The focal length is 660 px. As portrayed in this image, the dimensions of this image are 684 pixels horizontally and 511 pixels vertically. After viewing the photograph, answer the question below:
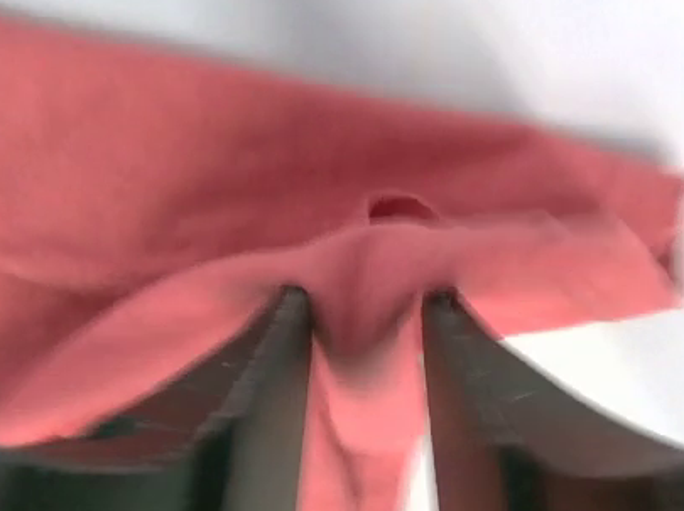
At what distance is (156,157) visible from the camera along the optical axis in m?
0.210

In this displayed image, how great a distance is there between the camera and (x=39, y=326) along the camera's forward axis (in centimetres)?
22.2

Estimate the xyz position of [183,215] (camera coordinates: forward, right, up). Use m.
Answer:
(0.210, -0.051, 0.012)

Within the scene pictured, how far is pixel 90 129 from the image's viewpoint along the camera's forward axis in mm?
210

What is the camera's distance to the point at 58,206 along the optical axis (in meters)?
0.214

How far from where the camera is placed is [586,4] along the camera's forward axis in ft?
0.682

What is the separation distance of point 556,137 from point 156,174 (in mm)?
127

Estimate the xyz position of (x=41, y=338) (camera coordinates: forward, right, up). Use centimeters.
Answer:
(22.1, -10.4, -2.9)

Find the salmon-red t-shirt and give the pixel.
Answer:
[71,199]

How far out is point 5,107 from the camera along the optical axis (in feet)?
0.683

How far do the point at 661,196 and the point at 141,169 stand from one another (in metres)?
0.165

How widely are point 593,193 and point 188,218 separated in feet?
0.420

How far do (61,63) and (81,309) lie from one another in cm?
7.9

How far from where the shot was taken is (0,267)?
0.723 ft

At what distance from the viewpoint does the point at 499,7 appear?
210 mm
